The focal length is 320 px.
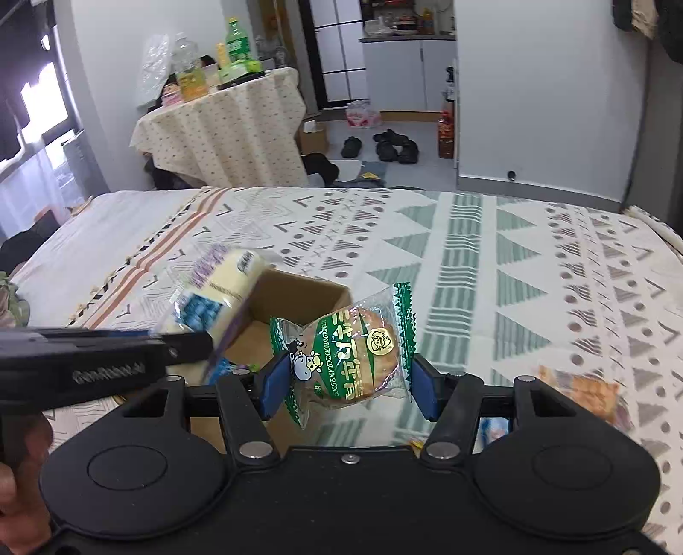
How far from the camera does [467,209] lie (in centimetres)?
54.2

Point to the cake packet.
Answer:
(222, 289)

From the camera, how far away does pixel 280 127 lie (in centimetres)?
89.2

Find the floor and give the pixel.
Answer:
(435, 172)

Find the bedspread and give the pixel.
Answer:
[511, 264]

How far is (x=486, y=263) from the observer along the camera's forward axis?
435 mm

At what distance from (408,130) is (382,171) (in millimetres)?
769

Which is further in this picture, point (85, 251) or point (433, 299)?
point (85, 251)

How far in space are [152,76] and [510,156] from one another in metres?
1.962

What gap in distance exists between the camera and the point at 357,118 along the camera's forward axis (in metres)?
2.369

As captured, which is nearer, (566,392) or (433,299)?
(566,392)

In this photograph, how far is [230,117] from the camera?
0.784 meters

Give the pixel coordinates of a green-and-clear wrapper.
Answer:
(353, 354)

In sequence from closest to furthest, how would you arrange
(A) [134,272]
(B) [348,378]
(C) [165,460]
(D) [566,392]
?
(C) [165,460], (B) [348,378], (D) [566,392], (A) [134,272]

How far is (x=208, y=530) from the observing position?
0.034 meters

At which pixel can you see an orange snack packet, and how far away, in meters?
(589, 398), 0.215 meters

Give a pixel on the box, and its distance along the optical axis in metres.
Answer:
(294,299), 0.336 metres

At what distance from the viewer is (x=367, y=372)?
128mm

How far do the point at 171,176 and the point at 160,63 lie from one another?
0.748m

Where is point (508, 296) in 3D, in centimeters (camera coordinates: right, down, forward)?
(20.6, 2.0, 38.1)

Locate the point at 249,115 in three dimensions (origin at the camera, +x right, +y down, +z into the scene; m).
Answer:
(-0.292, -0.474, 0.794)

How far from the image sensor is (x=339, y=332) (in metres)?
0.137

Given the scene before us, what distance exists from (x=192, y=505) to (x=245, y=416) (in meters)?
0.031
